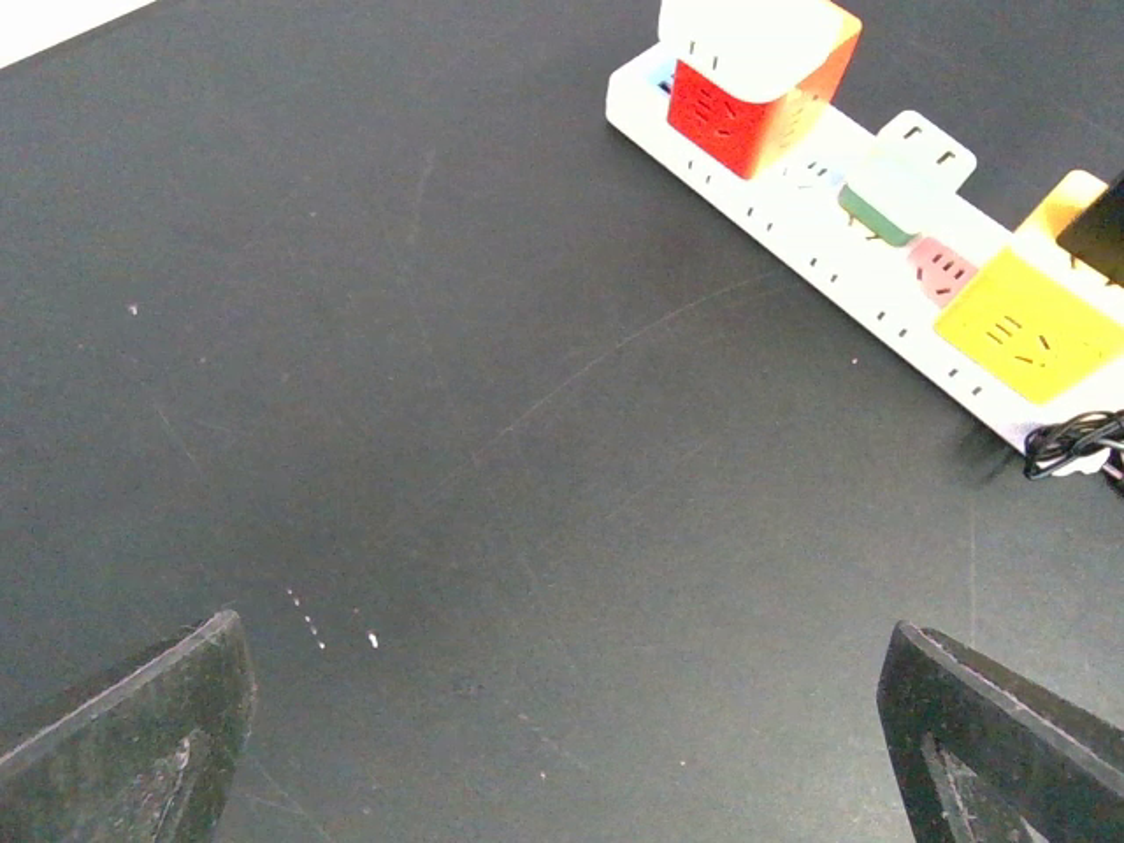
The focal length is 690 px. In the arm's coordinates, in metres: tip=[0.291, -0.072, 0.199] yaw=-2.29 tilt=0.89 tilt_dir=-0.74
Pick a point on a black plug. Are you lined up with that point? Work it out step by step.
Black plug: at (1091, 237)
Going straight down, the gripper lands at: (558, 723)
Gap right in the picture ≈ 0.196 m
Gap up in the picture ≈ 0.163 m
Picture right, in the arm's axes = (cos(yaw), sin(yaw)) = (cos(-2.29), sin(-2.29)) = (-0.659, -0.752)
Picture up, in the arm's axes = (-sin(yaw), cos(yaw)) = (0.752, -0.659)
Move = gap right × picture right + gap up × picture up = 0.196 × (-0.659, -0.752) + 0.163 × (0.752, -0.659) = (-0.007, -0.255) m
Target = tip + move = (0.291, -0.072) + (-0.007, -0.255) = (0.284, -0.327) m
Length of the move = √((-0.007)² + (-0.255)²) = 0.255 m
Lined up (within 0.02 m)? 0.255 ≥ 0.02, so no
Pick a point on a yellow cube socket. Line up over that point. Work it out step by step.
Yellow cube socket: at (1021, 320)
Going straight down, the gripper lands at: (558, 723)
Gap right in the picture ≈ 0.190 m
Gap up in the picture ≈ 0.152 m
Picture right, in the arm's axes = (cos(yaw), sin(yaw)) = (cos(-2.29), sin(-2.29)) = (-0.659, -0.752)
Picture up, in the arm's axes = (-sin(yaw), cos(yaw)) = (0.752, -0.659)
Move = gap right × picture right + gap up × picture up = 0.190 × (-0.659, -0.752) + 0.152 × (0.752, -0.659) = (-0.011, -0.243) m
Target = tip + move = (0.291, -0.072) + (-0.011, -0.243) = (0.280, -0.315) m
Length of the move = √((-0.011)² + (-0.243)²) = 0.243 m
Lined up before the move (within 0.02 m)? 0.243 ≥ 0.02, so no
